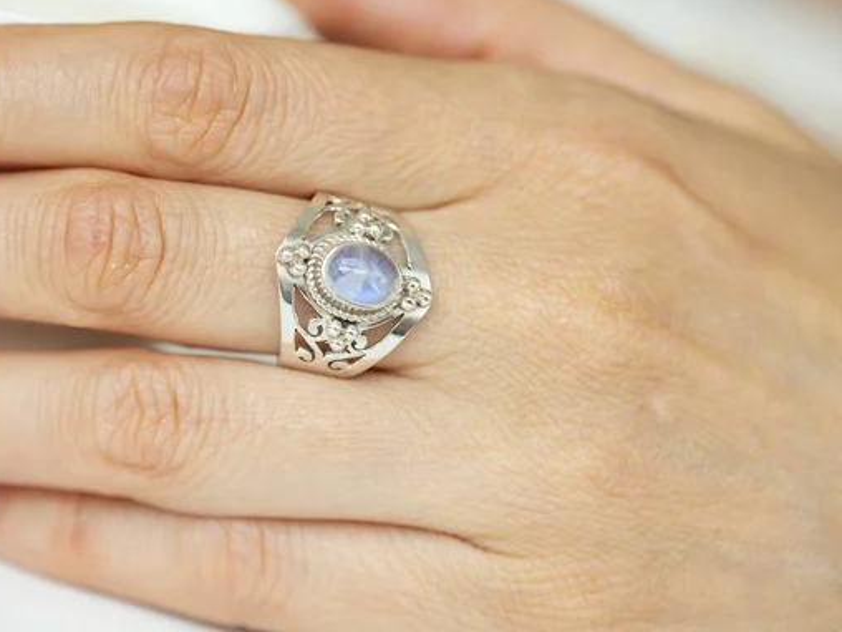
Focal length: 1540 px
Tell me if the oval gemstone located at (362,274) is nearer to the camera than 30 cm. -> yes
Along the viewing direction, how far away is the point at (695,98)? Use centimetres. -> 23.4
If I'm looking through this camera, how far away is the silver ring located at (348,287)? Use centimetres. -> 17.9
Give an estimate of the distance between the silver ring located at (348,287) and the point at (695,98). Use centimetres. -> 8.1
So how far is the oval gemstone located at (362,274) from the point at (672,252)? Use centimetres. -> 4.5
